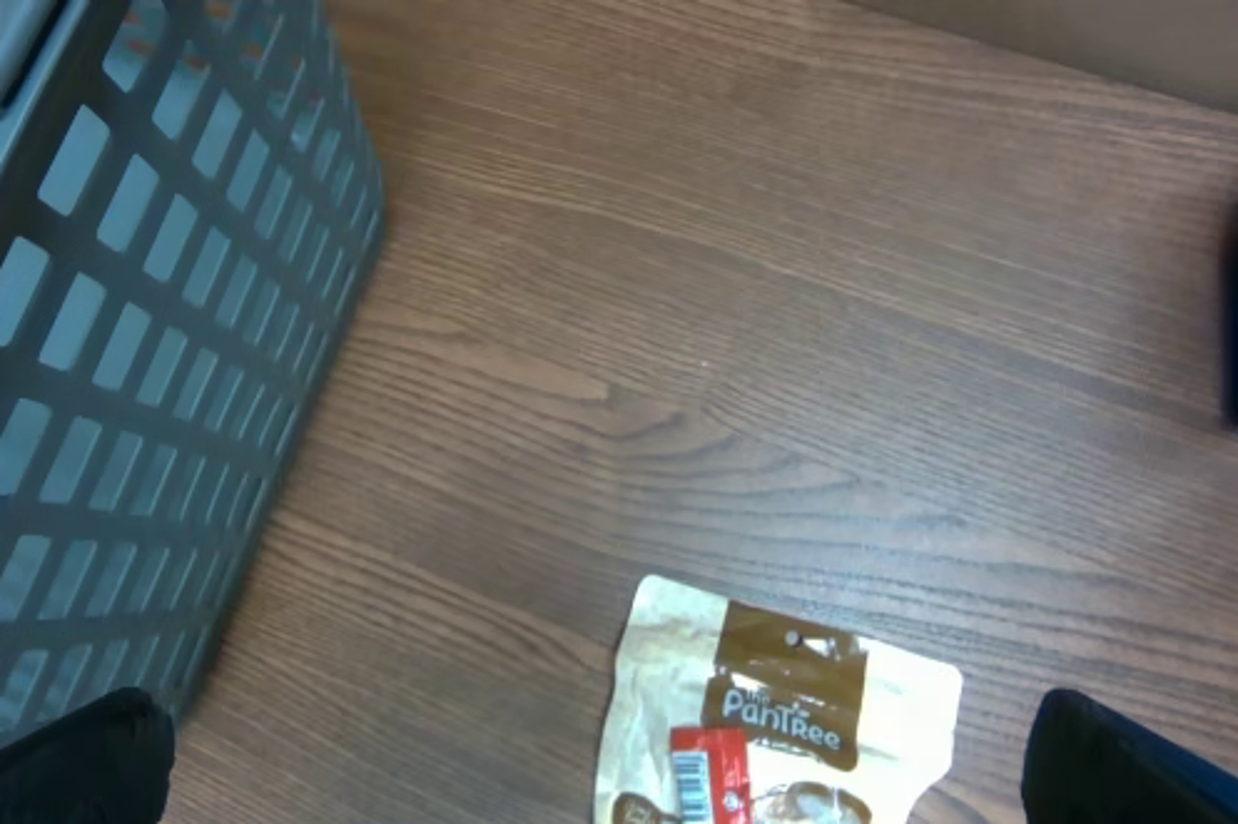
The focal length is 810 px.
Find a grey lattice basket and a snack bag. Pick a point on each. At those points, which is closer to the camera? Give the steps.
Grey lattice basket: pixel (78, 309), depth ≈ 21.4 cm
Snack bag: pixel (783, 720), depth ≈ 36.0 cm
Compare the depths: 21.4 < 36.0
Closer to the camera: grey lattice basket
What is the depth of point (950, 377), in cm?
40.7
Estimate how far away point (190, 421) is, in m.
0.293
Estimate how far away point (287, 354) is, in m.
0.359
